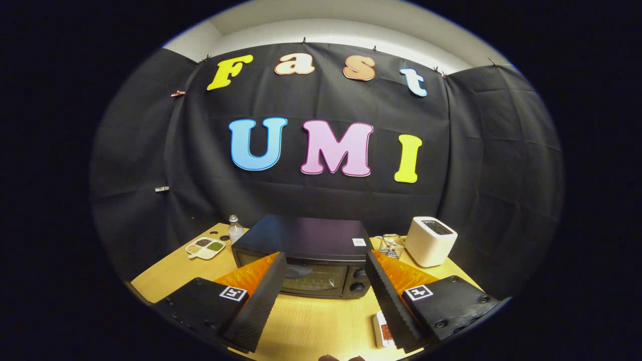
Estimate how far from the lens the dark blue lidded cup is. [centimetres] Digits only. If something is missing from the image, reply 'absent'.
absent
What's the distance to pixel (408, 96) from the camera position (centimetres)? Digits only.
75.8
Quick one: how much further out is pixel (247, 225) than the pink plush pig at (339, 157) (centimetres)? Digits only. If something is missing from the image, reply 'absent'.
absent
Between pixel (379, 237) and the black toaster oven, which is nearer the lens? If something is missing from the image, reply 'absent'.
black toaster oven
